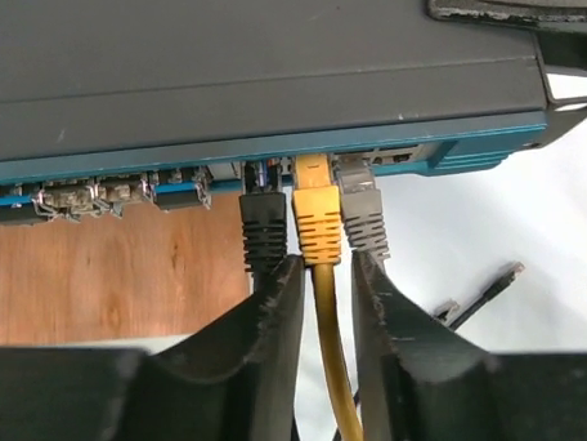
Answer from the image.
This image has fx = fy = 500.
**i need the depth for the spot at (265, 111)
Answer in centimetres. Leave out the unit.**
13.6

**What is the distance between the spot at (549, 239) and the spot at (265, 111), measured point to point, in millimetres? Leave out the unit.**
378

